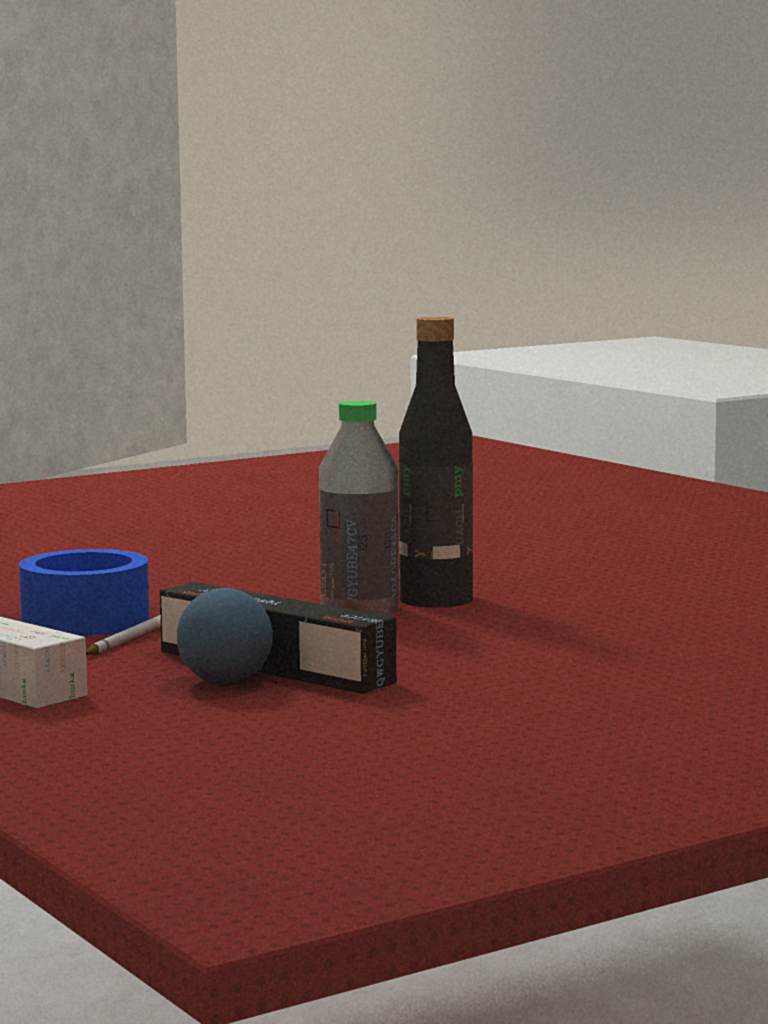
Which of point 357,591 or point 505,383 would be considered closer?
point 357,591

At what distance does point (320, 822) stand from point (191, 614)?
30.7 cm

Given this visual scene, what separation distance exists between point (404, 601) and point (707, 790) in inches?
20.76

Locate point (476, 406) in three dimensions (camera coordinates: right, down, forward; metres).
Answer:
(0.144, -0.165, 3.257)

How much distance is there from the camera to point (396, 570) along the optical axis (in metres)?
1.662

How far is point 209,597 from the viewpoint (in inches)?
56.54

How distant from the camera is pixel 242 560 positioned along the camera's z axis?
1.880 m

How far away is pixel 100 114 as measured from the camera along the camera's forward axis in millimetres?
6351

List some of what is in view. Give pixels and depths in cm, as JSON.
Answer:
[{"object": "bottle", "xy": [359, 516], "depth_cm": 163.3}]

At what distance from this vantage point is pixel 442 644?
1.563 m

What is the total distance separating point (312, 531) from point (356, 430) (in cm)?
38.9

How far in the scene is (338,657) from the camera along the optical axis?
1434 mm

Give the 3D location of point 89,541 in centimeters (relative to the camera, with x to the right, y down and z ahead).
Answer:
(-27.9, 2.8, 197.5)

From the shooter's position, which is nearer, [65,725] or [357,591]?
[65,725]

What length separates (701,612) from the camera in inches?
65.35

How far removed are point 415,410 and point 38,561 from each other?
0.323 meters

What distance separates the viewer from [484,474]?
7.698 ft

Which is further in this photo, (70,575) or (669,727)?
(70,575)
